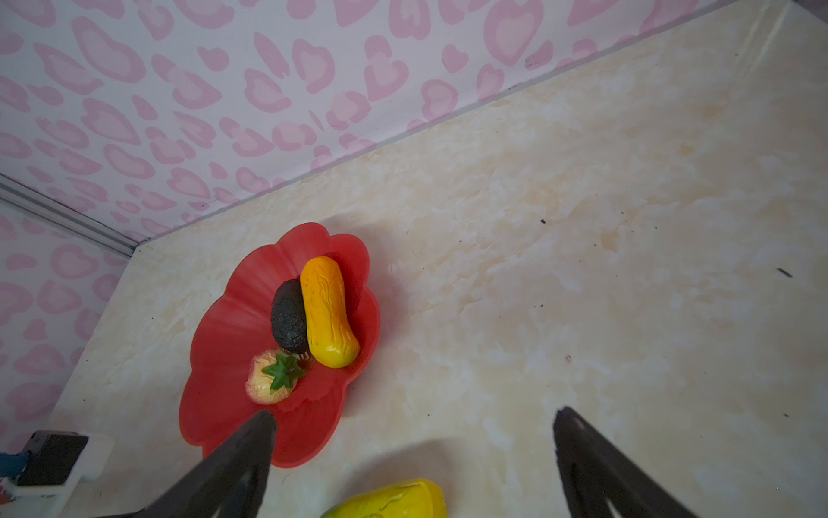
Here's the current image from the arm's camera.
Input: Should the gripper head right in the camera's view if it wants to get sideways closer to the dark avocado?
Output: no
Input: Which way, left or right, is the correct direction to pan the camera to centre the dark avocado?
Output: left
